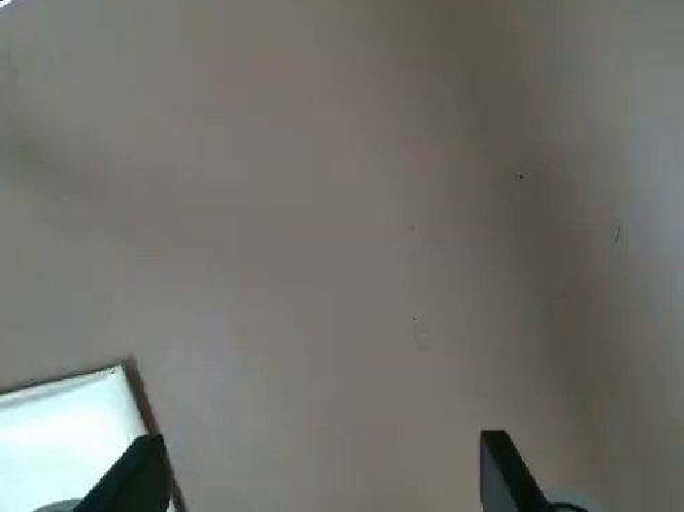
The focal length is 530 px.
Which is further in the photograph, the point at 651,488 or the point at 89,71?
the point at 651,488

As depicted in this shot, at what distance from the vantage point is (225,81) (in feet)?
1.482

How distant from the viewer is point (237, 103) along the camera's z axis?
1.490ft

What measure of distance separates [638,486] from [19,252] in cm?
61.5

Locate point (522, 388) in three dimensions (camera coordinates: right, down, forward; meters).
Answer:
(0.166, 0.121, 0.482)

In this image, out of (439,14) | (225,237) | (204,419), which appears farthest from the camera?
(204,419)

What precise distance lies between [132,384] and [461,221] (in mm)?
339

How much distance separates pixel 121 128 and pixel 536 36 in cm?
36.1

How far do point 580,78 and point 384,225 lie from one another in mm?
204

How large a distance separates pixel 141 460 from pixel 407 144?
369mm

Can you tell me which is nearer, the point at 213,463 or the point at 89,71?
the point at 89,71

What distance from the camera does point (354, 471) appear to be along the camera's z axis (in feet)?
1.658

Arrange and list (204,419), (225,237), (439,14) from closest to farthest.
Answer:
(439,14) → (225,237) → (204,419)

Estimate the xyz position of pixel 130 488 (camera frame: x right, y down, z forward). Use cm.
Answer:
(-4.7, 5.2, 12.1)

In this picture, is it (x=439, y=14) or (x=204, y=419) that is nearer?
(x=439, y=14)

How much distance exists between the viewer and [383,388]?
489 millimetres

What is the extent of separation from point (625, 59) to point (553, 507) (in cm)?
43.6

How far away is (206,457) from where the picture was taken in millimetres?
512

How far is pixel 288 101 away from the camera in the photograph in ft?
1.481

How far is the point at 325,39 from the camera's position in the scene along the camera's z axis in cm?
44.0

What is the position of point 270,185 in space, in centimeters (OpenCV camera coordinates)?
(-6.2, -6.2, 46.5)

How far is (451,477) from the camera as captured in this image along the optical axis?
501mm

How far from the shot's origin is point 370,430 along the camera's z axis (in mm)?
497
